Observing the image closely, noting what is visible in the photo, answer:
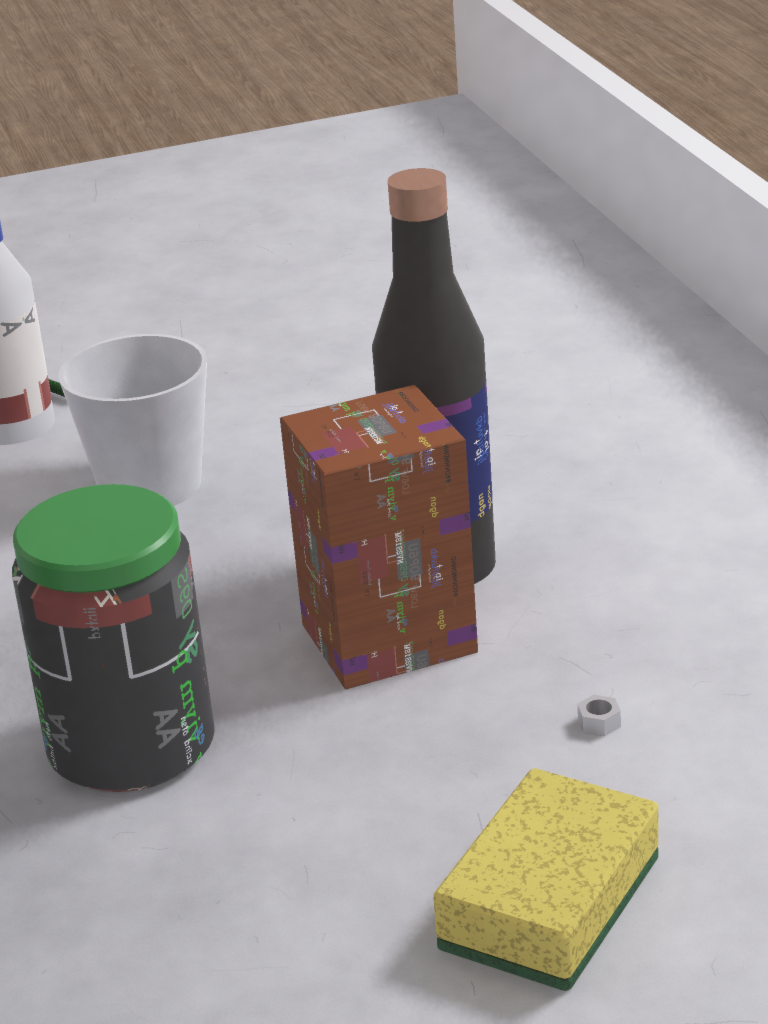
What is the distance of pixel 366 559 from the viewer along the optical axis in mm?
1050

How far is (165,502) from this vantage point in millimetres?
1001

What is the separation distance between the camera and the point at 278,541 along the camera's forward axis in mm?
1217

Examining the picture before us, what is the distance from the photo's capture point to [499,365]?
1392mm

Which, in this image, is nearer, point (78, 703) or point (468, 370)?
point (78, 703)

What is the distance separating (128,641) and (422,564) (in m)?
0.17

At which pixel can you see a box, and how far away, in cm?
(381, 534), 104.7 cm

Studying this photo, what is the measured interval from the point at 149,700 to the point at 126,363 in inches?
13.57

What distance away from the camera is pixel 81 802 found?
101.8 centimetres

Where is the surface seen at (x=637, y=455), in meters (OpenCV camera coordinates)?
(0.154, -0.034, 1.274)

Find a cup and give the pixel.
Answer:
(144, 425)

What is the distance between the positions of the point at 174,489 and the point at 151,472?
22 mm

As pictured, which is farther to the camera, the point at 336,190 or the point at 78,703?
the point at 336,190

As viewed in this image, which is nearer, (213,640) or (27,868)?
(27,868)

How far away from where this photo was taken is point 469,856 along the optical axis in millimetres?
913

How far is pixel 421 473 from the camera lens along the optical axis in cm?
103.8

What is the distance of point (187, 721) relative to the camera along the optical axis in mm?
1015

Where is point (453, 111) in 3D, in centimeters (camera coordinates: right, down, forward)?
(6.1, -34.9, 182.1)

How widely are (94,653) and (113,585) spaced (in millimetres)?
36
